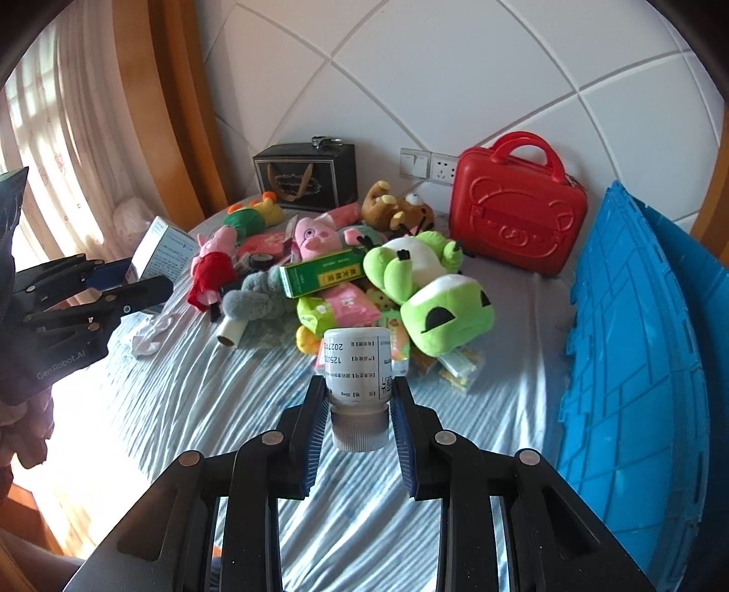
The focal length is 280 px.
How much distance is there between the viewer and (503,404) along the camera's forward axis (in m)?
0.381

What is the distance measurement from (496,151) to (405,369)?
405mm

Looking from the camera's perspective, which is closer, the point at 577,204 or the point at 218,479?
the point at 218,479

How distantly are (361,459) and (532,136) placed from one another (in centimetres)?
60.2

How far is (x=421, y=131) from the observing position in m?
0.515

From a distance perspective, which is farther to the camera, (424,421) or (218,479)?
(424,421)

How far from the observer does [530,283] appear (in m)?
0.512

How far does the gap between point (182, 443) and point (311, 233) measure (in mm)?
418

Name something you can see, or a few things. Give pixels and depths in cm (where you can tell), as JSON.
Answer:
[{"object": "white glove", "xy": [153, 335]}, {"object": "black gift bag", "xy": [303, 178]}, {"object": "white pill bottle", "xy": [356, 369], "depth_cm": 11.0}, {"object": "blue crate", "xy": [638, 346]}, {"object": "round table", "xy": [205, 401]}, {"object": "red case", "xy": [517, 219], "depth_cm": 44.7}]

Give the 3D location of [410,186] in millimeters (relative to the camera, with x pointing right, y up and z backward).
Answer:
(114, 290, -623)

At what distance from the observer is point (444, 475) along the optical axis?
0.066m

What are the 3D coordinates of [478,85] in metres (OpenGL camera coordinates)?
(0.230, 0.441, -0.392)

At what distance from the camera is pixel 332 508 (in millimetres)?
310

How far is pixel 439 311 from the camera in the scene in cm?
33.0

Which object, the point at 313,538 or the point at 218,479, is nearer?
the point at 218,479

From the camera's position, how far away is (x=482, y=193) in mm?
446

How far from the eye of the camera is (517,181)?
1.316 feet

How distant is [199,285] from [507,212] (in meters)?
0.573
